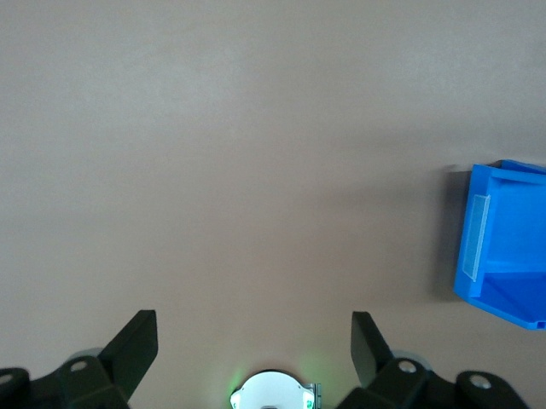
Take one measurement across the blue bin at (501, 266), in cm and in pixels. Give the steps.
Real size ≈ 24.9 cm
Edges: (500, 166), (500, 316)
Size in pixels = 316 - 166 = 150 px
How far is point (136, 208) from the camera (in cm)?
63.2
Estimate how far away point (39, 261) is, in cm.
67.5
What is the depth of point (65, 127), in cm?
59.4
